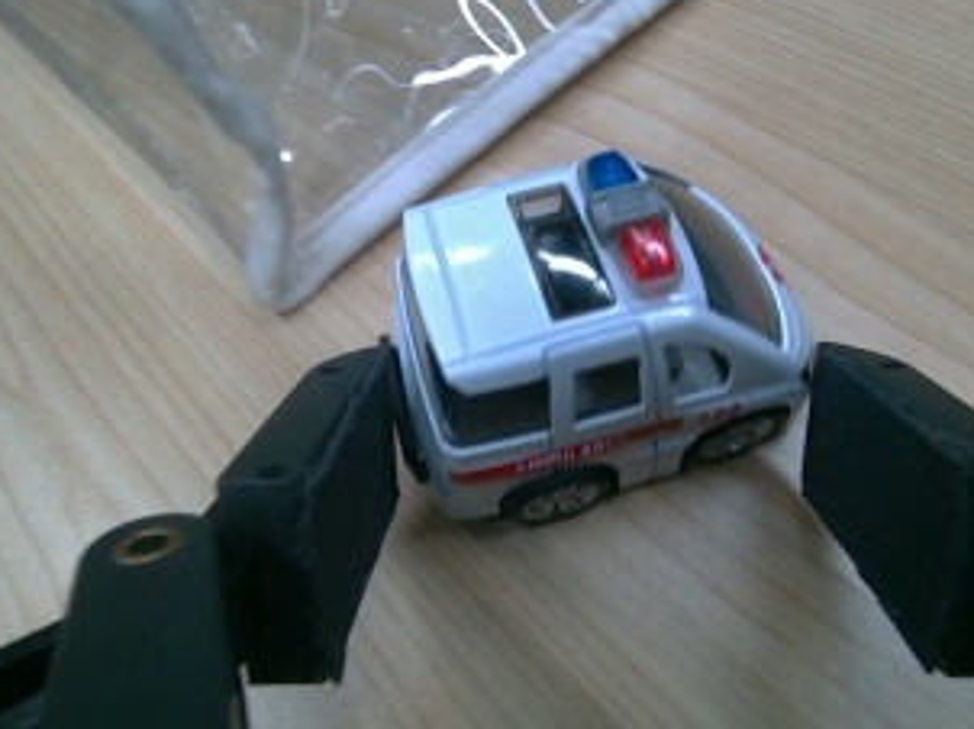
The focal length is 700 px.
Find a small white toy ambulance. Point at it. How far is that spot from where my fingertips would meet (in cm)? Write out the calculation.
Where the fingertips would meet: pixel (596, 382), depth ≈ 11.2 cm
Small white toy ambulance: pixel (601, 327), depth ≈ 7.9 cm
Ahead = object depth - fingertip depth = 7.9 - 11.2 = -3.3 cm
Right of the fingertips ≈ -0.2 cm
Down from the fingertips ≈ -0.8 cm
Distance = √(ahead² + right² + down²) = √((-3.3)² + (-0.2)² + (-0.8)²) = 3.4 cm
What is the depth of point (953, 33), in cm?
16.5
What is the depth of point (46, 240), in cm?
14.6
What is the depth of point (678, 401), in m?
0.085
